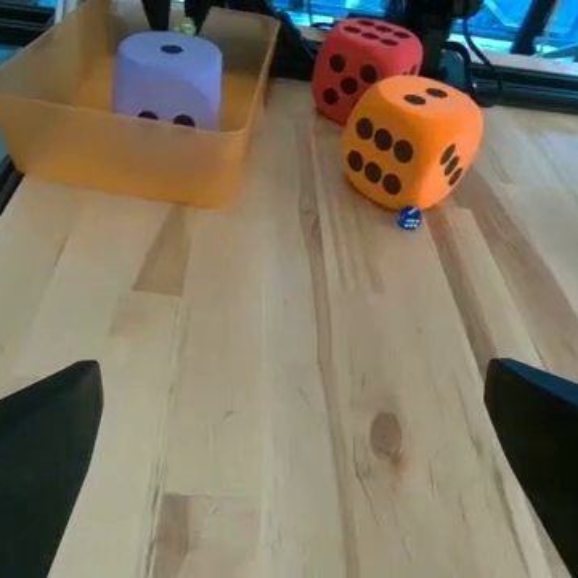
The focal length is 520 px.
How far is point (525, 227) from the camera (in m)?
0.43
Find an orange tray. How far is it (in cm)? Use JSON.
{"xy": [126, 148], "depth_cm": 36.1}
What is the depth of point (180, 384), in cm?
27.9
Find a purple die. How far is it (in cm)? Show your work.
Location: (166, 79)
Opposite edges: (114, 70), (221, 84)
Apparent span = √((221 - 114)² + (84 - 70)²) = 108 px
Actual span ≈ 8.0 cm
Distance from the camera = focal length · actual span / apparent span = 520 · 8.0 / 108 = 38.5 cm
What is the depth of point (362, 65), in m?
0.47
